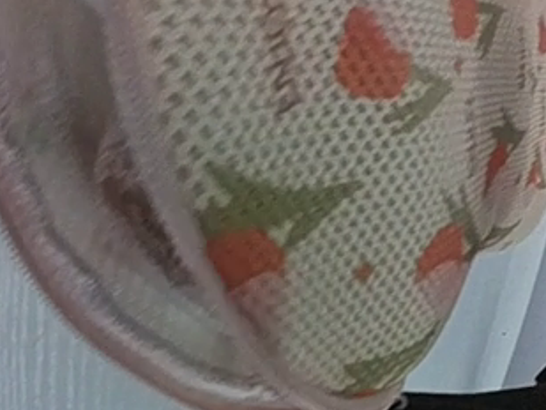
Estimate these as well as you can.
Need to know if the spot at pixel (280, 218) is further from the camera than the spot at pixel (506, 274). no
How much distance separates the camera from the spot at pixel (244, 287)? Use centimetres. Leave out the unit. 10.5
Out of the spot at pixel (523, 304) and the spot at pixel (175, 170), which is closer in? spot at pixel (175, 170)
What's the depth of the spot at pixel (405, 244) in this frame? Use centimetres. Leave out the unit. 12.8
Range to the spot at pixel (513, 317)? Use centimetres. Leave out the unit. 61.8
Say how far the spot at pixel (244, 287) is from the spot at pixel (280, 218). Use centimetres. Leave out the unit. 1.4
